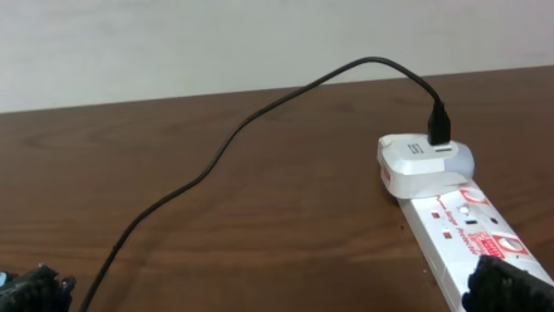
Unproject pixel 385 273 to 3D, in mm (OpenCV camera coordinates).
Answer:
(80, 87, 307)

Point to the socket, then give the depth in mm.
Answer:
(474, 230), 304 mm

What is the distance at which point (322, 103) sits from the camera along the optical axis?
558 millimetres

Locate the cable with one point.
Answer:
[194, 181]

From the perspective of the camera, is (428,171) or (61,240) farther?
(61,240)

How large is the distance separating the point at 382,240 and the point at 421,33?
36.7cm

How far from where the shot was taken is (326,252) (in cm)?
33.0

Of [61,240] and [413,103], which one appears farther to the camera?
[413,103]

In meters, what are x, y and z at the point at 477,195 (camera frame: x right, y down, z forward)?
(0.161, 0.032, 0.338)

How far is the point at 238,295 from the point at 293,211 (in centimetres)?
10.0

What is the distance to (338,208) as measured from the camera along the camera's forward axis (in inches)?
14.72

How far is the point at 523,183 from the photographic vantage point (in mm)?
389

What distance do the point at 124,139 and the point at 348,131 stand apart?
11.13 inches

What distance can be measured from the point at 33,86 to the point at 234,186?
40.2 centimetres

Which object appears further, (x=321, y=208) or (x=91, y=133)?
(x=91, y=133)

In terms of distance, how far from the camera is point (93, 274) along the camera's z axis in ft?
1.07

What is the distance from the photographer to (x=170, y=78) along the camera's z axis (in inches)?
23.79

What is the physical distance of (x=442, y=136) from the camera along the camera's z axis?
1.112ft

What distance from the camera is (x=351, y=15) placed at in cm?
56.8
